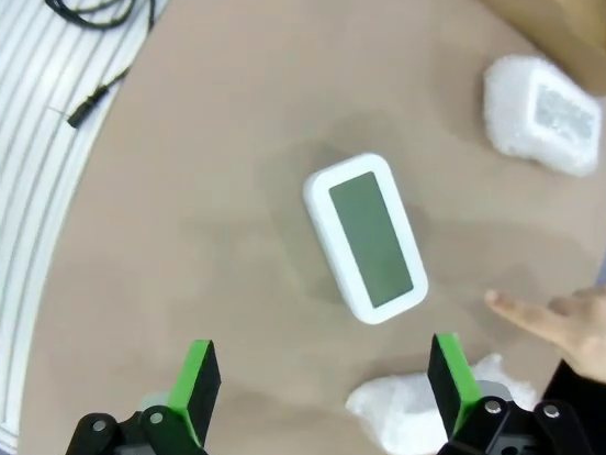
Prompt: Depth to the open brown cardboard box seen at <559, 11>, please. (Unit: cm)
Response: 30.4 cm

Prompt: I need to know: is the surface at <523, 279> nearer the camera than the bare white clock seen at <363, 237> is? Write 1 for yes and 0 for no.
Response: 0

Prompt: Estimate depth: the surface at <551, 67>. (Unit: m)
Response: 0.310 m

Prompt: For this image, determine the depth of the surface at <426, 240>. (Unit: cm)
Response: 37.9 cm

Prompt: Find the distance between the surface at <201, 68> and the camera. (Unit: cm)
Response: 32.7 cm

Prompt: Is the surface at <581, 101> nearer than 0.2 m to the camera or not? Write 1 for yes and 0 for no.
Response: 0

